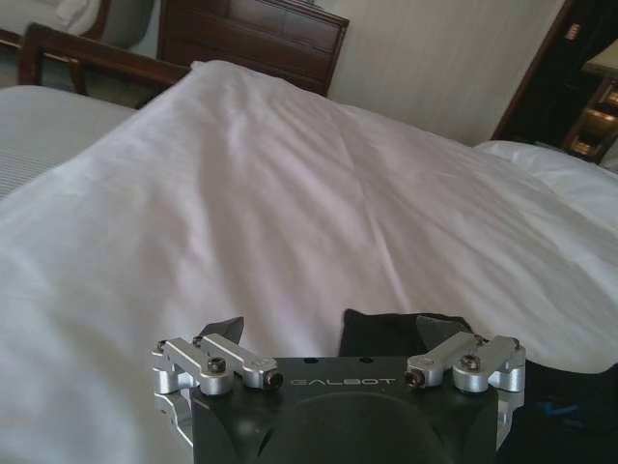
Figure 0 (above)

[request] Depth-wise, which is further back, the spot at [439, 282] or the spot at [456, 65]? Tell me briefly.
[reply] Probably the spot at [456, 65].
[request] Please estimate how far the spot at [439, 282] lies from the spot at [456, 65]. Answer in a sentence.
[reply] It comes to 3154 millimeters.
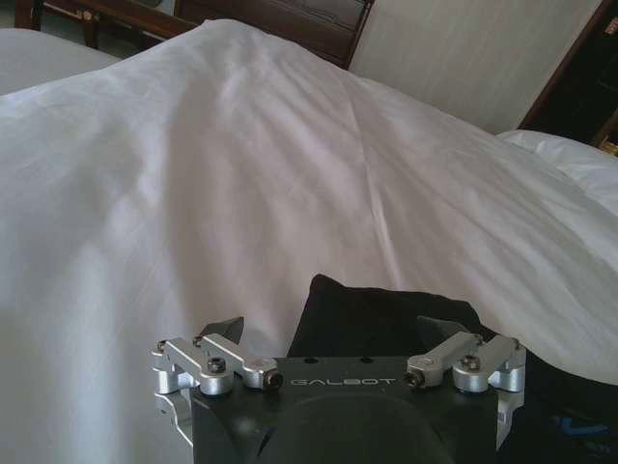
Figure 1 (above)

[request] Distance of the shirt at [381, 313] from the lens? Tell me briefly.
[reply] Roughly 241 millimeters from the viewpoint.
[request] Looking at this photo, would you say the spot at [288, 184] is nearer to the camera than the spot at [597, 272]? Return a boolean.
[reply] true
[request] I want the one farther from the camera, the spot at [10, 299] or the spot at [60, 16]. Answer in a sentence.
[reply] That would be the spot at [60, 16].
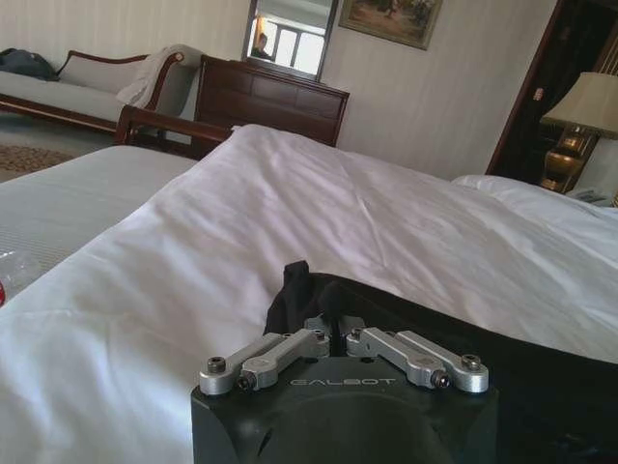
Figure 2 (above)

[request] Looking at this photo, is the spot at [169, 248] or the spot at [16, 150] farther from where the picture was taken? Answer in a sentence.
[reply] The spot at [16, 150] is the farther one.
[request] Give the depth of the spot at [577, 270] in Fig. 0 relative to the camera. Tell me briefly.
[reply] Estimated at 593 millimeters.
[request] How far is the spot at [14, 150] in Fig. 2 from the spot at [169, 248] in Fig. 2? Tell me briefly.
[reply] Approximately 2703 millimeters.
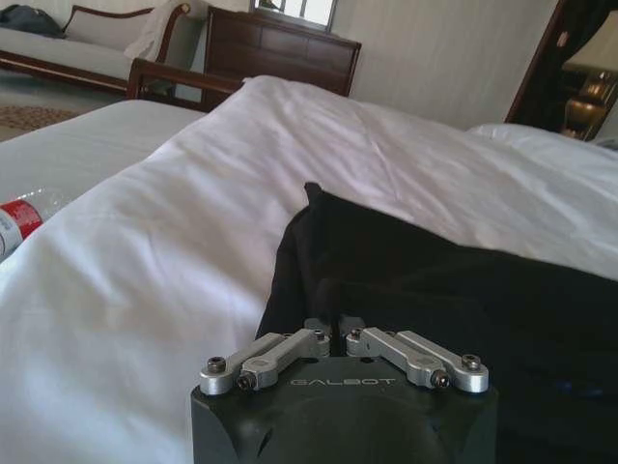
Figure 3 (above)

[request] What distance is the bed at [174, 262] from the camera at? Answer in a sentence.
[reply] I'd estimate 277 millimeters.
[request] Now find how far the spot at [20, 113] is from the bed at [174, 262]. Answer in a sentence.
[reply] I'd say 2833 millimeters.
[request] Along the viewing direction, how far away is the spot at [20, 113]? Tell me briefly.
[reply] Approximately 2377 millimeters.
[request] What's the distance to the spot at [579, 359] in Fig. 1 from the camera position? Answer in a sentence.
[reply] Its depth is about 305 millimeters.
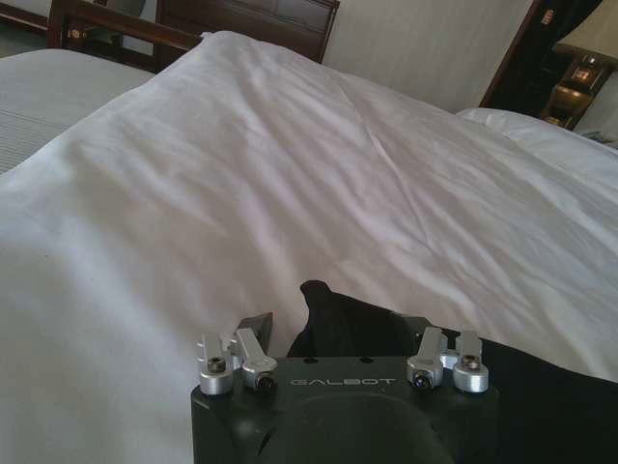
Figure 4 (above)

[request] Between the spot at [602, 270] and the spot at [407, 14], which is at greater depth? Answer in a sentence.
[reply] The more distant is the spot at [407, 14].
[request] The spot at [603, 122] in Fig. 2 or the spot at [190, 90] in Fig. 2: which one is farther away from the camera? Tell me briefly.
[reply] The spot at [190, 90] in Fig. 2, by depth.
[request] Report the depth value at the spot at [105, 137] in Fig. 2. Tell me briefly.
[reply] Approximately 3065 millimeters.
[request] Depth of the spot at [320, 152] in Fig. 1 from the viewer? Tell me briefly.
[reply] Approximately 462 millimeters.
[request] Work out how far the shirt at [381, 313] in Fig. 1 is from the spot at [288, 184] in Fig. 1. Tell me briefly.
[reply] Looks like 177 millimeters.
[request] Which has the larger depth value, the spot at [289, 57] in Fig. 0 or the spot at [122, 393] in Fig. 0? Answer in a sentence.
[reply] The spot at [289, 57] in Fig. 0 is more distant.
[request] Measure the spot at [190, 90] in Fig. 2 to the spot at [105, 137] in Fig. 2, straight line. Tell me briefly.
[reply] Roughly 782 millimeters in a straight line.
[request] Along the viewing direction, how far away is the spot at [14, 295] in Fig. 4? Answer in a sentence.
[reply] I'd estimate 175 millimeters.
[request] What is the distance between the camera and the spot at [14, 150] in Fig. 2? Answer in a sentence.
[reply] The spot at [14, 150] in Fig. 2 sits about 2418 millimeters away.
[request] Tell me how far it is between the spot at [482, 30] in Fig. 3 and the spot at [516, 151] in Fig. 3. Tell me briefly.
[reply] 2468 millimeters
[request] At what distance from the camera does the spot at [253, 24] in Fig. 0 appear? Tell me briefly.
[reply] Approximately 2414 millimeters.
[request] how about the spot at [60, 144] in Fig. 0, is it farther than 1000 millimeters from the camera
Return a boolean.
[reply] false
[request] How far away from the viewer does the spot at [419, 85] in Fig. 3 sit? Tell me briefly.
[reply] Somewhere near 3468 millimeters.
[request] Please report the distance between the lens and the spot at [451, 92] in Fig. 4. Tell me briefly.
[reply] About 3409 millimeters.
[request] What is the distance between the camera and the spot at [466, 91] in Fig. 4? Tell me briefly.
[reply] Close to 3416 millimeters.
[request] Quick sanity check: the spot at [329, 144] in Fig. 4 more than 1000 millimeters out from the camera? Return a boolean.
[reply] false
